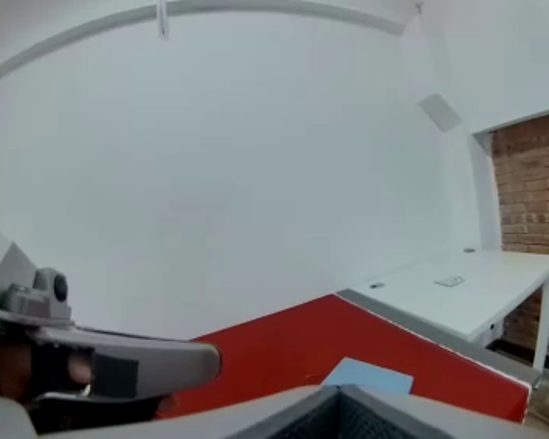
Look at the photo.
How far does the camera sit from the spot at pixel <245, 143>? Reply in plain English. About 37.7 inches.
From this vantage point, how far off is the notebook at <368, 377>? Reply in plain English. Roughly 13.8 inches.
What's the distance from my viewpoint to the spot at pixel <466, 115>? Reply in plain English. Looks like 40.4 inches.
